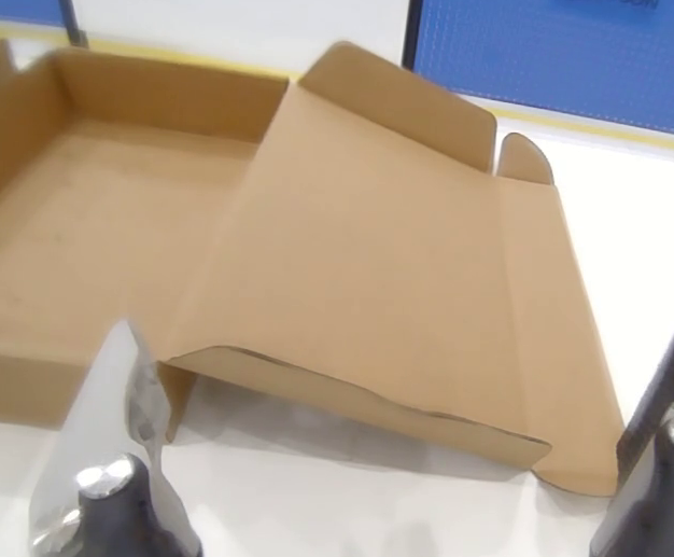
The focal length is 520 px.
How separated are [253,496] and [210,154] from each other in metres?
0.33

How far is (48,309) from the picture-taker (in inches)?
14.05

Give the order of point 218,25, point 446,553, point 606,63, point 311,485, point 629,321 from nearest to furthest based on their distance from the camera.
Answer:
1. point 446,553
2. point 311,485
3. point 629,321
4. point 606,63
5. point 218,25

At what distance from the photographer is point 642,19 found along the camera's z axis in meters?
1.94

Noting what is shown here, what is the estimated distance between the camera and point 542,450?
0.24m

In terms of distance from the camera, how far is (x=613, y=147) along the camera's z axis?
7.439 feet

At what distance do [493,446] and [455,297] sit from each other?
0.12 m

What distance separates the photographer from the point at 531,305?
14.49 inches

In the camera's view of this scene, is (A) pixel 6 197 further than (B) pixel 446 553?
Yes

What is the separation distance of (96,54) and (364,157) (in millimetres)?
257

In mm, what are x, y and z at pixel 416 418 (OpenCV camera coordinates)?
(34, 64, 233)

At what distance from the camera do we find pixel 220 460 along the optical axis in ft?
0.94

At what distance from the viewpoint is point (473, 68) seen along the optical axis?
2221 mm

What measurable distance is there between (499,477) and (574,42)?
2.27 metres

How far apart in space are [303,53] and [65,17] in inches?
41.51

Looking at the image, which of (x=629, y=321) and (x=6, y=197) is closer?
(x=629, y=321)

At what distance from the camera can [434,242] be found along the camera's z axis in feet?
1.25

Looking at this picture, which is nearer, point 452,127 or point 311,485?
point 311,485

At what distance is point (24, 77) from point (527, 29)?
2.09 m

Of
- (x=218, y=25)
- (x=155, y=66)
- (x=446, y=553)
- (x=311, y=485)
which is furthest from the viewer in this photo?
(x=218, y=25)

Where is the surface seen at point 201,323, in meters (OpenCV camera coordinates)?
(-0.067, 0.023, 0.268)

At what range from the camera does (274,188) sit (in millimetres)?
359

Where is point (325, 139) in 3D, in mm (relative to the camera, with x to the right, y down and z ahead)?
(-11, -110, 423)
